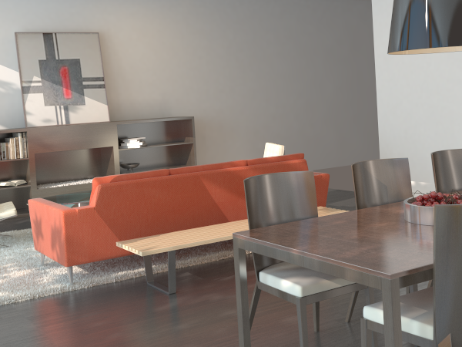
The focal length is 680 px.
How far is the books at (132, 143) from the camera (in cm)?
1009.6
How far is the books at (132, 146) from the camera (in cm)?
1009.7
